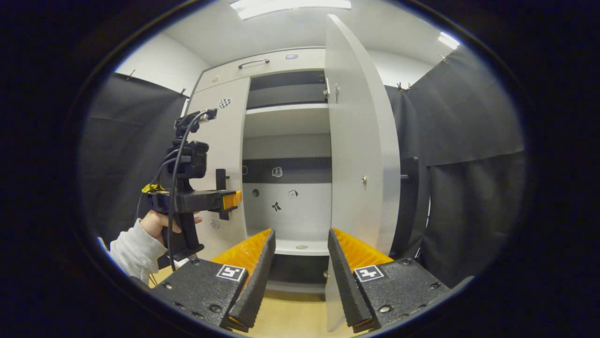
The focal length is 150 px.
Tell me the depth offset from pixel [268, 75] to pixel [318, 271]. about 0.080 m
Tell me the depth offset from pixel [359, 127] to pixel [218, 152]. about 0.238 m
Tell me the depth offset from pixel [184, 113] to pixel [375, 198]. about -0.271 m
